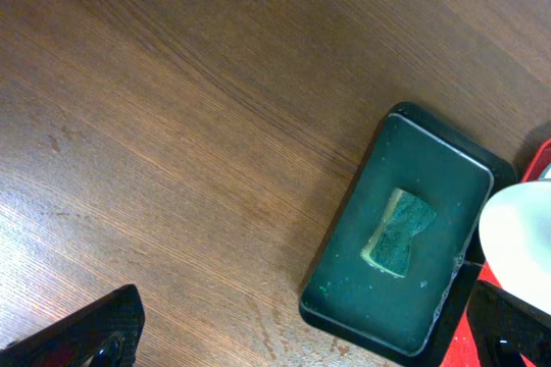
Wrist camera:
Need the small tray located at (394, 315)'s length. Answer in cm. Reply in plain English. Lengthwise, the small tray located at (394, 315) comes in at around 28.5 centimetres.
Could a parallel gripper set to 43 centimetres close around the small tray located at (394, 315)? yes
